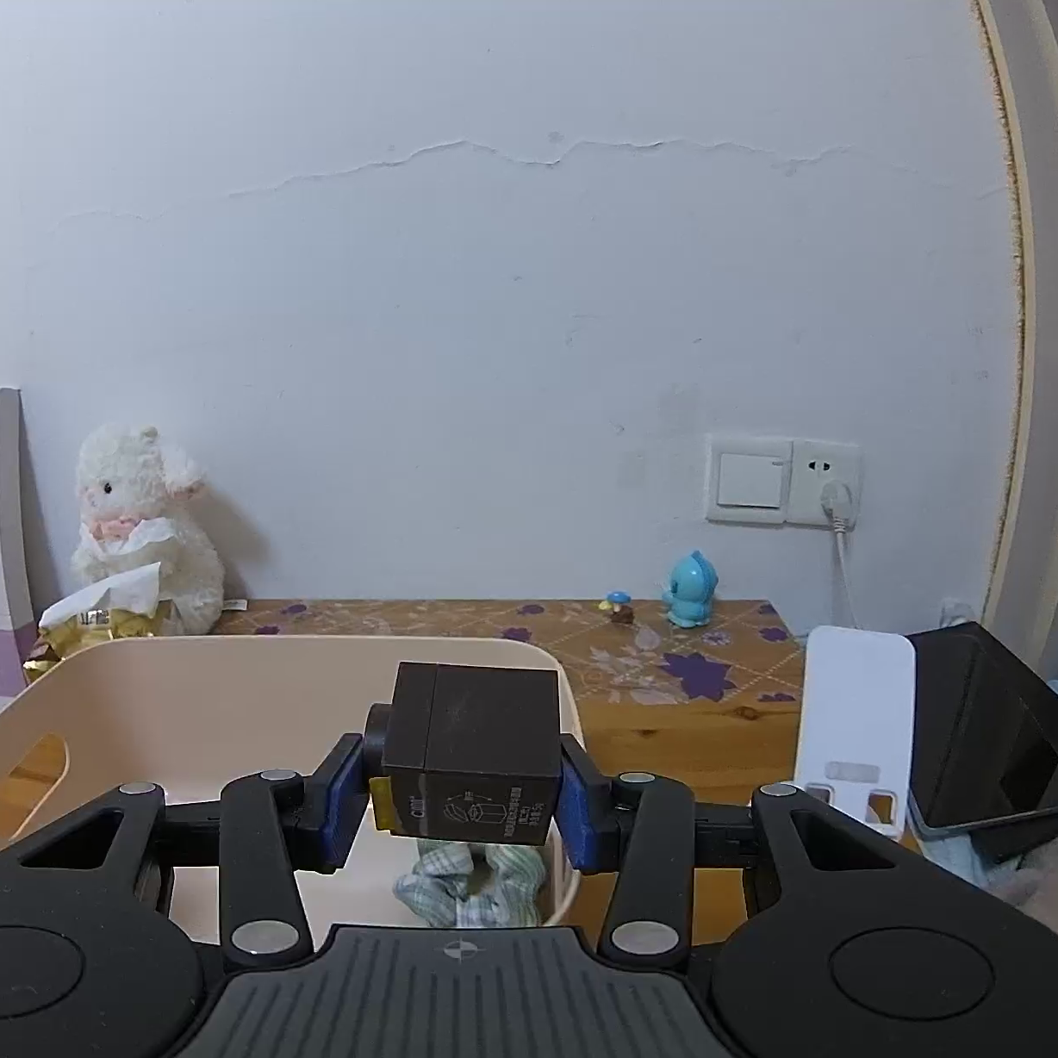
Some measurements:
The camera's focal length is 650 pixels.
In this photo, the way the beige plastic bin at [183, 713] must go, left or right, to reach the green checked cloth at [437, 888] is right.
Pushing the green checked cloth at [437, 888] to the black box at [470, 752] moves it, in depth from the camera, closer
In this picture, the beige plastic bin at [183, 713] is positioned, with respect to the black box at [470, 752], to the left.
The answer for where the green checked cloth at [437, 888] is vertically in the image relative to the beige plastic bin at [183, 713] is down.
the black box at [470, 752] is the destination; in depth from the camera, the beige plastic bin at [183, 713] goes closer
